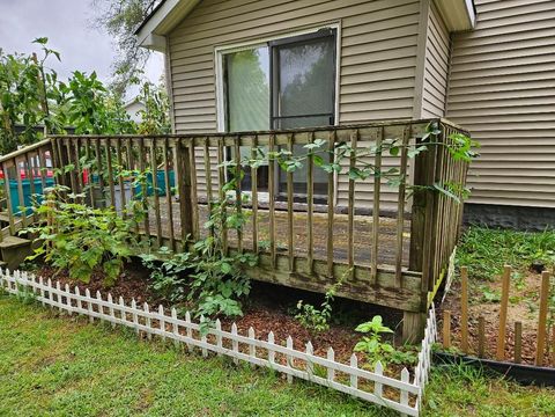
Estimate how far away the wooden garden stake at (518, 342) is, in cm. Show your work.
Endpoints: (518, 321), (517, 363)
Actual size ≈ 24.8 cm
Size in the image = √((518 - 517)² + (363 - 321)²) = 42 px
Focal length ≈ 340 px
Distance from the camera = focal length × actual size / size in the image = 340 × 24.8 / 42 = 200.8 cm
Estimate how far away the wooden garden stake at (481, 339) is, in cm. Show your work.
Endpoints: (481, 316), (481, 357)
Actual size ≈ 25.6 cm
Size in the image = 357 - 316 = 41 px
Distance from the camera = focal length × actual size / size in the image = 340 × 25.6 / 41 = 212.3 cm
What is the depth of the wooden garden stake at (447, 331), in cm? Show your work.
Endpoints: (446, 311), (446, 347)
Actual size ≈ 23.5 cm
Size in the image = 347 - 311 = 36 px
Distance from the camera = focal length × actual size / size in the image = 340 × 23.5 / 36 = 221.9 cm
